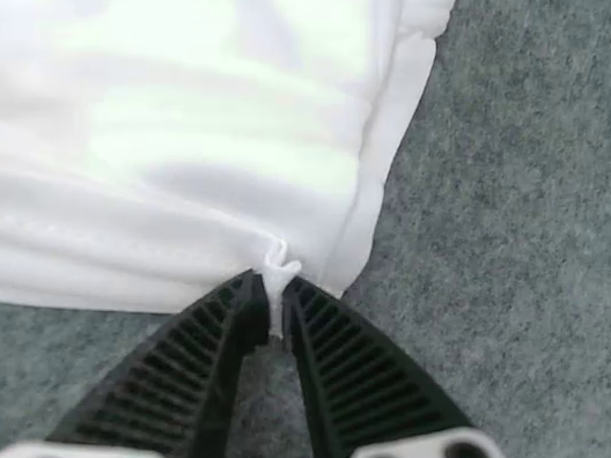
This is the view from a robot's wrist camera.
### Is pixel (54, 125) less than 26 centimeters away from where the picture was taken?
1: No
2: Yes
2: Yes

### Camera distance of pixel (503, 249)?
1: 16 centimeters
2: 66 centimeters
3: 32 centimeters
1: 16 centimeters

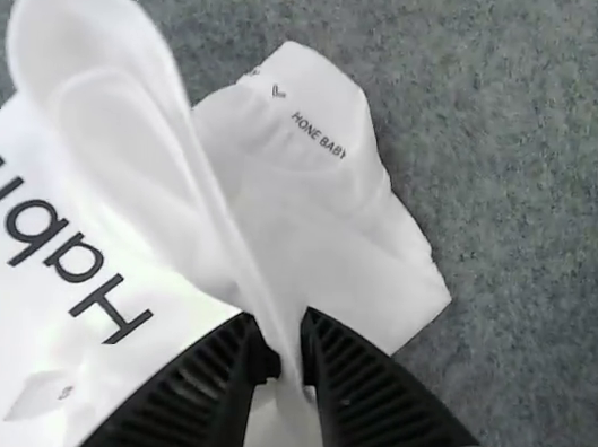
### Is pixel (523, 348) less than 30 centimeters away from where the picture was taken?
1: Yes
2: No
1: Yes

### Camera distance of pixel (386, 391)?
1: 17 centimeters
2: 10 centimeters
2: 10 centimeters

